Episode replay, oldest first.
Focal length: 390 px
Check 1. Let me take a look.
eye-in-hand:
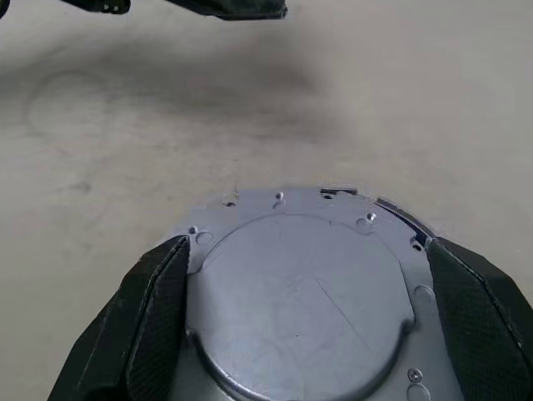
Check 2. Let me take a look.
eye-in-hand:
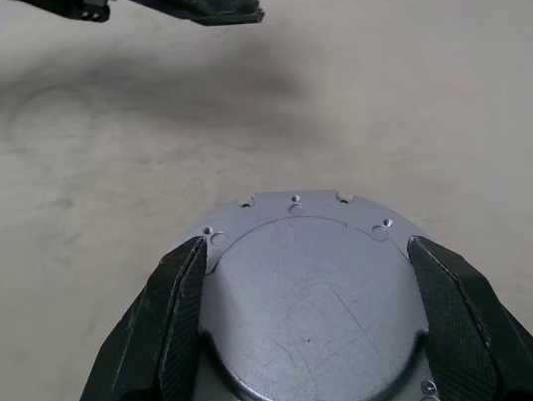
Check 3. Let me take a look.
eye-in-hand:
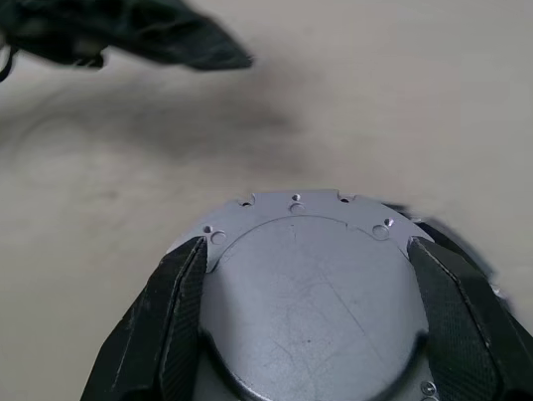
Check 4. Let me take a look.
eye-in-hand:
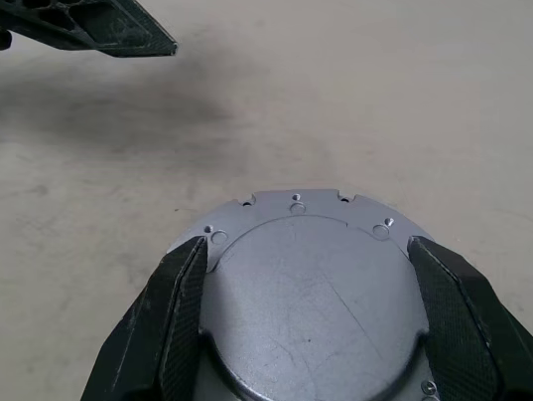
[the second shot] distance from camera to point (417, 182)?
15.4 centimeters

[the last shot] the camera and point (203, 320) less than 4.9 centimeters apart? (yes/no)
no

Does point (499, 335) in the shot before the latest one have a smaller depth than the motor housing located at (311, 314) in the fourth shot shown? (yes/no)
yes

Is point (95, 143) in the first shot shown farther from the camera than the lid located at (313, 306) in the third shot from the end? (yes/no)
yes

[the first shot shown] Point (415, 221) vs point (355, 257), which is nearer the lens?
point (355, 257)

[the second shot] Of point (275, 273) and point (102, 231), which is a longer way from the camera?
point (102, 231)

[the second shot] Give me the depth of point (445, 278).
8.3 centimeters

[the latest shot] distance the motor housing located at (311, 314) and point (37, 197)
12.0 centimeters

